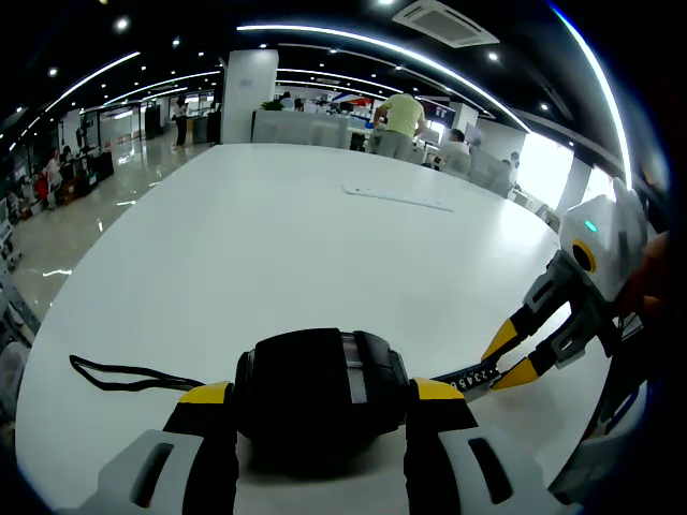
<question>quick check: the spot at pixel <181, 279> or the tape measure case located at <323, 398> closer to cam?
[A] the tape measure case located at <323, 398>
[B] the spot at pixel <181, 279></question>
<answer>A</answer>
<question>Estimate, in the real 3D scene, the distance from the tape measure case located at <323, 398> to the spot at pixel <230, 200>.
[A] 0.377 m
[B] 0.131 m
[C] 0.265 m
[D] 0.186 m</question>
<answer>A</answer>
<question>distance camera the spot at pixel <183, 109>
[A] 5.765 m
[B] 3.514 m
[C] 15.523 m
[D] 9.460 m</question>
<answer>B</answer>
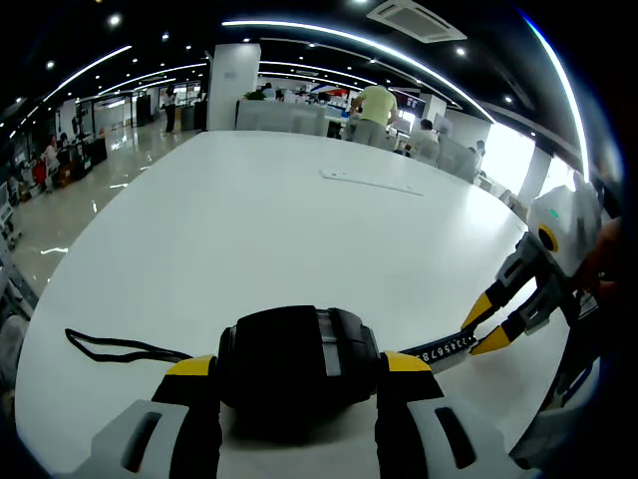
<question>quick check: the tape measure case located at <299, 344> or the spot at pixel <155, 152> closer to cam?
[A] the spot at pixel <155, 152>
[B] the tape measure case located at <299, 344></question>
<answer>B</answer>
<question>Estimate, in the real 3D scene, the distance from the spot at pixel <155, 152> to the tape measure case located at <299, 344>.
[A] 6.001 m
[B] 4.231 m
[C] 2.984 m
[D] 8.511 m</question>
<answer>B</answer>
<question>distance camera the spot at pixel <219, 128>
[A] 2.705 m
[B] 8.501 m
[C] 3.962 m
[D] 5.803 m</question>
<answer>C</answer>
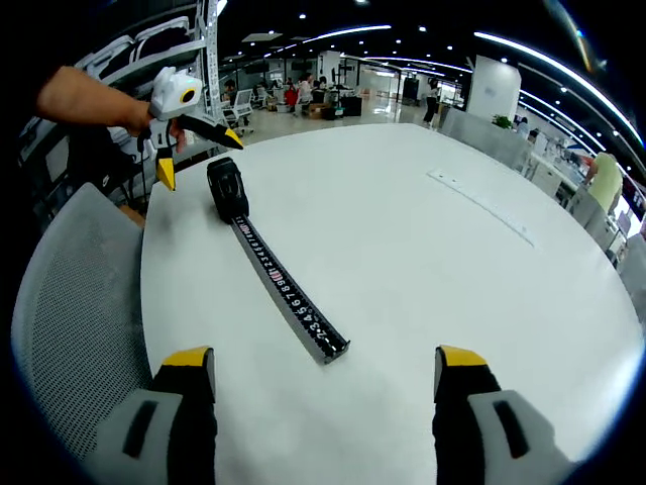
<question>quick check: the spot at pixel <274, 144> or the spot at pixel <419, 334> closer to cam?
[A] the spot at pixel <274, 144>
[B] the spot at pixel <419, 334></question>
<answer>B</answer>
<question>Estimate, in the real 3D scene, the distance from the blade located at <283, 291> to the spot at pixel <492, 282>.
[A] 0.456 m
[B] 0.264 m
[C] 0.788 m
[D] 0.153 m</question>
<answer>B</answer>
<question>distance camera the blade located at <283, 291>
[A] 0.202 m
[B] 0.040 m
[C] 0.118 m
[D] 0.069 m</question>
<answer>A</answer>
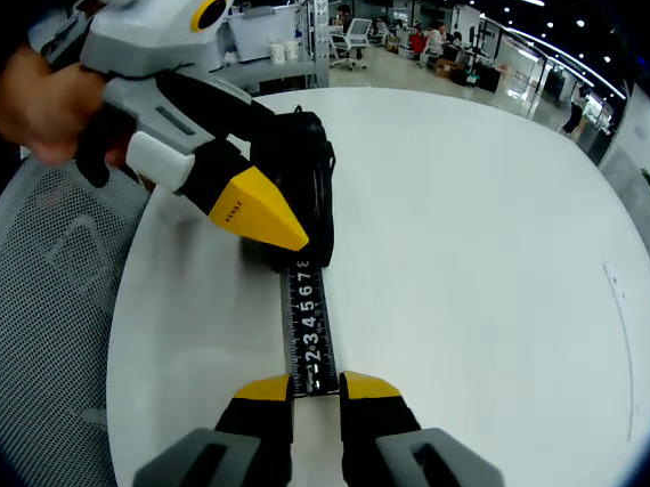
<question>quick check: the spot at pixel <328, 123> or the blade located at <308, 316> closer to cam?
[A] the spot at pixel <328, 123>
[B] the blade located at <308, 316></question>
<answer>B</answer>
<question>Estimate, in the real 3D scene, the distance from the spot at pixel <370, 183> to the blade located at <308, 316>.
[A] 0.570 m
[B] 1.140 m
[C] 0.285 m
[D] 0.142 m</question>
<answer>D</answer>
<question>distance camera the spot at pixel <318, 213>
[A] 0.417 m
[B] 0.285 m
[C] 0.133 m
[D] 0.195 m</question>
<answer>C</answer>
